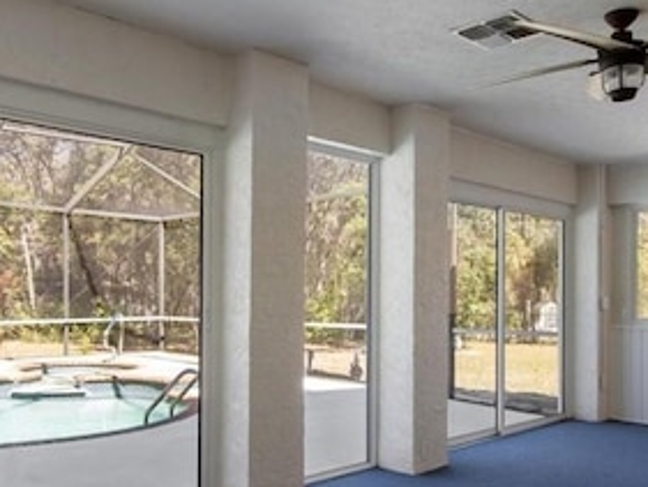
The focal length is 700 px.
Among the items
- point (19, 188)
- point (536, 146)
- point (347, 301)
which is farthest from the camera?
point (536, 146)

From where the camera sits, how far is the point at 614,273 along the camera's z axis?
724cm

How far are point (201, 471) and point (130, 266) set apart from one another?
1.35 m

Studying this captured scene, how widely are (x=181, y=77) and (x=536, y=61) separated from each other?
200cm

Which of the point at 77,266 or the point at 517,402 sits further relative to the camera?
the point at 517,402

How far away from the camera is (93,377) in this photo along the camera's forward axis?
5.23 m

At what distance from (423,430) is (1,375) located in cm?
280

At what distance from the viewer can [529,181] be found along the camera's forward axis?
6449mm

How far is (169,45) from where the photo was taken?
3806mm

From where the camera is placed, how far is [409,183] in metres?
4.99

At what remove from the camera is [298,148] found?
13.7ft

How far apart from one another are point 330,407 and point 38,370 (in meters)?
2.25

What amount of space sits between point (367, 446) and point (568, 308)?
119 inches

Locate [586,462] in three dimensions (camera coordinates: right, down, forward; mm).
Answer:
(1989, 1669, 5221)

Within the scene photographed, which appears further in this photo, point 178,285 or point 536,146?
point 536,146

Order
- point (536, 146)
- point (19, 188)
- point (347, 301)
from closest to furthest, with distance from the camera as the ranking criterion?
point (19, 188) < point (347, 301) < point (536, 146)

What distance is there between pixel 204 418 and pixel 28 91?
198 centimetres

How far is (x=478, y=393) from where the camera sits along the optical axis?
6131mm

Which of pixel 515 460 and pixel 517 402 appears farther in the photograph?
pixel 517 402

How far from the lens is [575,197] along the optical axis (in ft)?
23.2

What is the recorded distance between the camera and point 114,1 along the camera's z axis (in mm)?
3349

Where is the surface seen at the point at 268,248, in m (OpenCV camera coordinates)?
(-0.32, 0.04, 4.00)

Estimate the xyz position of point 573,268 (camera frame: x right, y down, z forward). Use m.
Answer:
(2.51, 0.28, 7.13)
